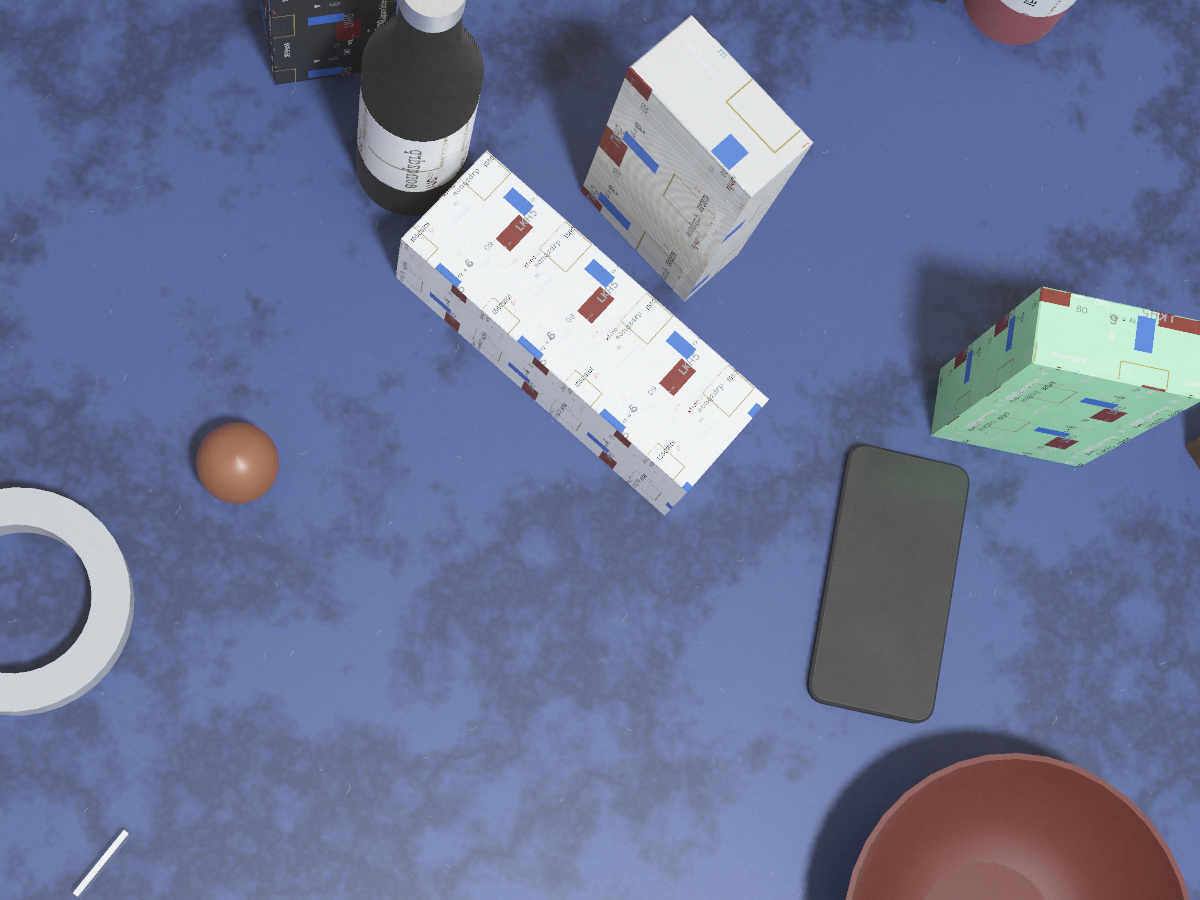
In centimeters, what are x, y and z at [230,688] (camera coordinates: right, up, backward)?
(-19.3, -12.4, -104.9)

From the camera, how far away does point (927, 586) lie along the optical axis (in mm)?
1104

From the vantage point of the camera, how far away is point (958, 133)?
3.846 ft

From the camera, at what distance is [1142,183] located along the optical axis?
118.2 cm

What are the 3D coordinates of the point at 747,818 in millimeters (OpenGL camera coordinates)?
(79, -196, -1072)

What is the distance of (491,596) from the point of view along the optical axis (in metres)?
1.08

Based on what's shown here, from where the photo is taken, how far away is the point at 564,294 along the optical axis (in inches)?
41.15

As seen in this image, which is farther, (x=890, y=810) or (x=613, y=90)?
(x=613, y=90)

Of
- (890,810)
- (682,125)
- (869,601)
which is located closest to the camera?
(682,125)

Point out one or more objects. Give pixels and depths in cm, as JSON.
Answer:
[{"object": "phone", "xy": [888, 584], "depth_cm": 110.1}]

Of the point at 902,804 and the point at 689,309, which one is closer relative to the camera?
the point at 902,804

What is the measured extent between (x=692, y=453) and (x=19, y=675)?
358mm

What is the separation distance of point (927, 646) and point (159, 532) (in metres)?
0.42

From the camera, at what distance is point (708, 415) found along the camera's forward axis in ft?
3.42

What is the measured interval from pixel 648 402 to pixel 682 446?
2.9 cm

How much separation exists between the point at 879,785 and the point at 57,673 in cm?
43.6

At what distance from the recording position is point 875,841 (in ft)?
3.38

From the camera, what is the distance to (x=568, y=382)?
3.398 ft
